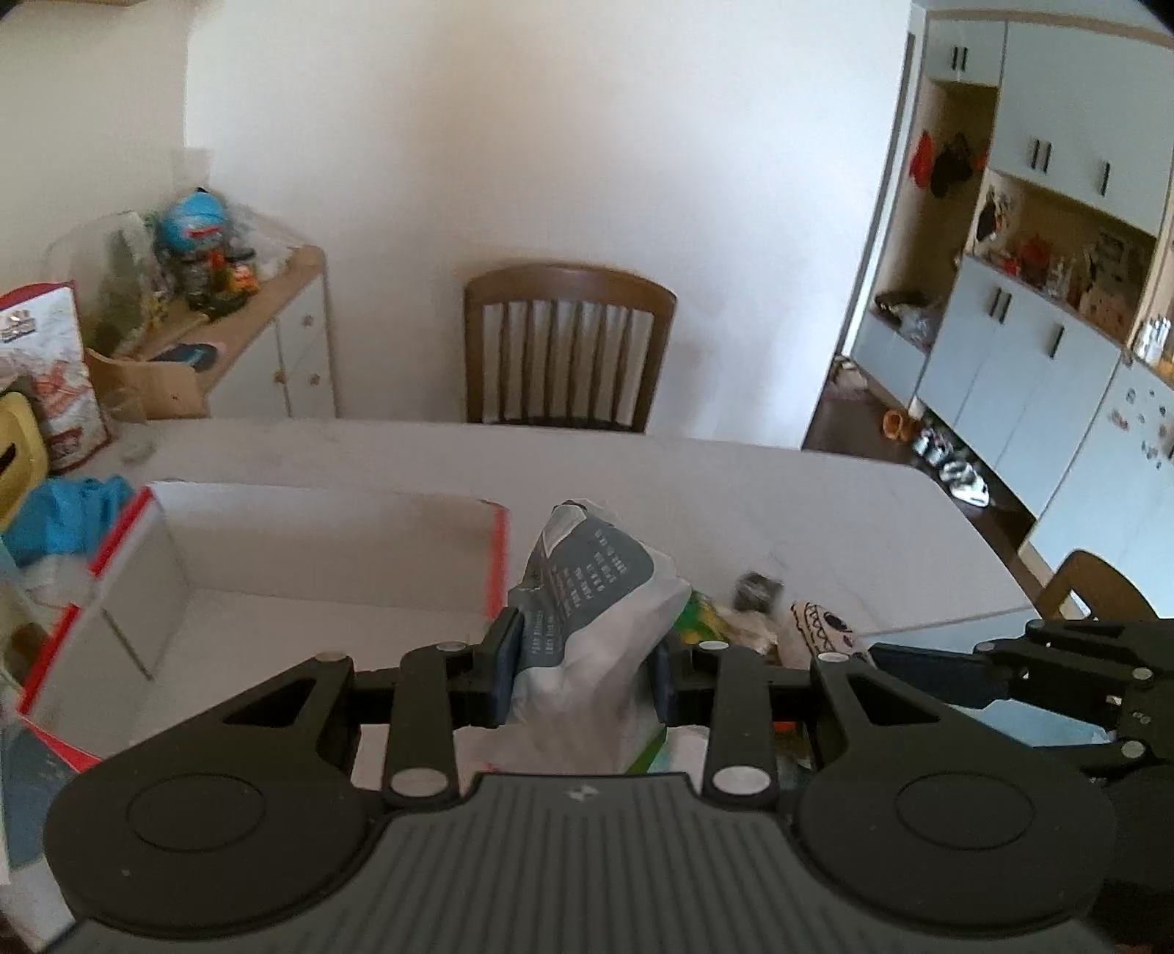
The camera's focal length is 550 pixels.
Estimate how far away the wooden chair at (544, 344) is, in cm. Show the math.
Real size ~ 42.6 cm
Opposite edges: (464, 340), (665, 352)
Size in the image = sqrt((665 - 464)**2 + (352 - 340)**2) = 201 px
Distance from the camera = focal length * real size / size in the image = 550 * 42.6 / 201 = 116.6 cm
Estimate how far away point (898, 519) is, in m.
0.564
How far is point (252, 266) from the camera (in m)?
0.817
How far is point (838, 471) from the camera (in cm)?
62.3
